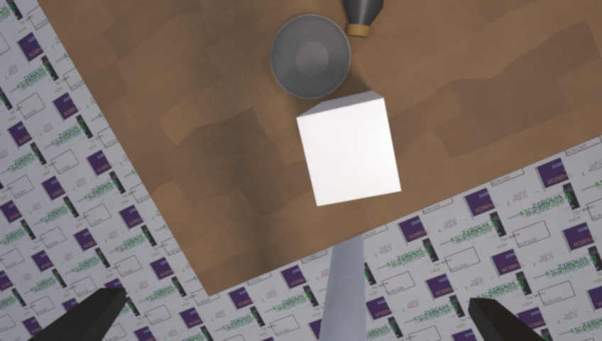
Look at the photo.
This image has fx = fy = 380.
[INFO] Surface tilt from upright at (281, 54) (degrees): 49
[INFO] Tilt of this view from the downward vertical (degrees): 15
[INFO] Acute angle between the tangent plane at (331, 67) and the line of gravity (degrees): 56
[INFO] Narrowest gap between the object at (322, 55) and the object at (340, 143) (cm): 0.8
